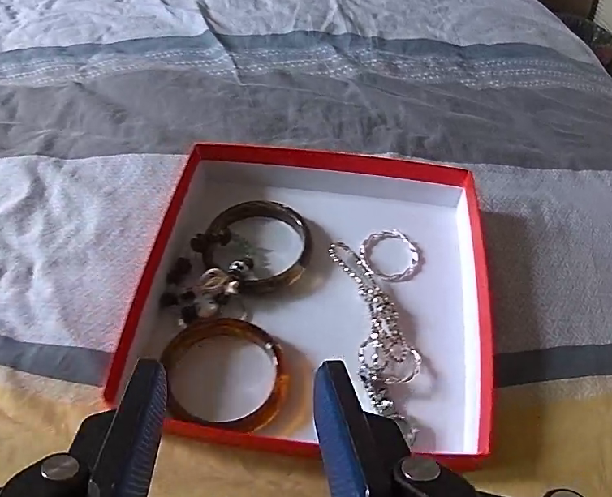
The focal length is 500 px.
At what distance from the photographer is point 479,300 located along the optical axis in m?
0.29

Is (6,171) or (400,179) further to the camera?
(6,171)

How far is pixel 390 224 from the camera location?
360 millimetres

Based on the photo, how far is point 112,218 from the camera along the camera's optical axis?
357 millimetres

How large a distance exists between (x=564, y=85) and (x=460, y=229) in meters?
0.32

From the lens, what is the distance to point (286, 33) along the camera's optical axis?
574mm

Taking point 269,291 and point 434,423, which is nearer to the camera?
point 434,423

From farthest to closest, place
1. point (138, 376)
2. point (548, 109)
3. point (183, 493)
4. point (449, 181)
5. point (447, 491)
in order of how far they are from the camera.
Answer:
point (548, 109)
point (449, 181)
point (183, 493)
point (138, 376)
point (447, 491)

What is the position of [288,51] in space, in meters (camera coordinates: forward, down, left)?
(0.541, -0.225, 0.016)

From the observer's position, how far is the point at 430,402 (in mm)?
279

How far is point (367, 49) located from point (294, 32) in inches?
3.72

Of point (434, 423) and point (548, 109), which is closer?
point (434, 423)

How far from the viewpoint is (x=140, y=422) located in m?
0.09

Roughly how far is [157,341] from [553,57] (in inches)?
23.48

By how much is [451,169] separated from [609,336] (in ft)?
0.55

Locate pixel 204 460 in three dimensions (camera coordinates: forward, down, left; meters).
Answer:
(0.246, 0.114, 0.051)

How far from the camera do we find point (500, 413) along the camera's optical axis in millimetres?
269

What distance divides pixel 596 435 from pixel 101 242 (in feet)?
1.19

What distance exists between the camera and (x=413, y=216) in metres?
0.36

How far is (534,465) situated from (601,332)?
4.56 inches

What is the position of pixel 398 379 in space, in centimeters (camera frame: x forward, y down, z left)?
(28.5, 7.6, -5.5)

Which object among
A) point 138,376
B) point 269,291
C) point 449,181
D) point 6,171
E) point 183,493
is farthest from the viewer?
point 6,171

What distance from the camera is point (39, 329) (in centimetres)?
29.5
